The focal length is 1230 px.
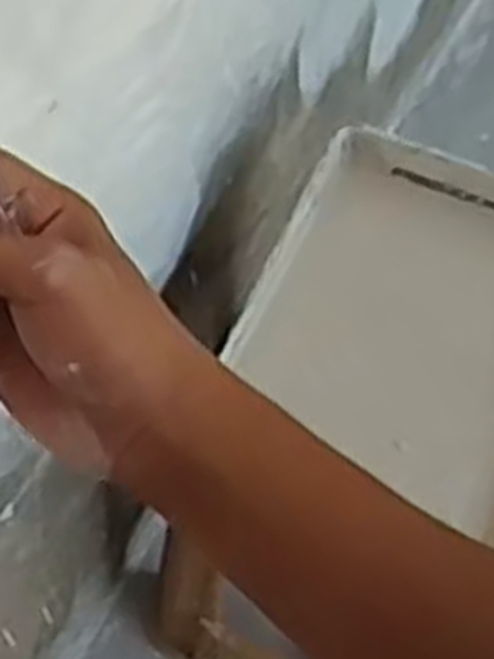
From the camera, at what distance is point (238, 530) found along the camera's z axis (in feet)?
1.359

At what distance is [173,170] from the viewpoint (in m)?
0.960

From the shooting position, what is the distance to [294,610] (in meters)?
0.419

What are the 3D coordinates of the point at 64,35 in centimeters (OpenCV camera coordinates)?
(-10.5, -16.9, 69.4)

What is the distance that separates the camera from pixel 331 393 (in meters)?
0.987

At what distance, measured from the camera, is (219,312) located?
1252 mm

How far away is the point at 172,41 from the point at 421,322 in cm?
32.6

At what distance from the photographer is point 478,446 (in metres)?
0.972

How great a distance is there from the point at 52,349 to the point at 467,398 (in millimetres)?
646

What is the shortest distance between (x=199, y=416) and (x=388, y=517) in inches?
2.87

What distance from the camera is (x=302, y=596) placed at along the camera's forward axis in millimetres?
417

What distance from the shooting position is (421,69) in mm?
1635

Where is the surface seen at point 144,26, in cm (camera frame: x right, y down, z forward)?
(-6.8, -19.9, 79.8)

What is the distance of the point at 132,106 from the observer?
2.762 ft

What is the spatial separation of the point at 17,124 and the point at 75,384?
1.080 ft

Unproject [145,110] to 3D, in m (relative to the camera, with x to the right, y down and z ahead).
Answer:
(-0.072, -0.156, 0.866)
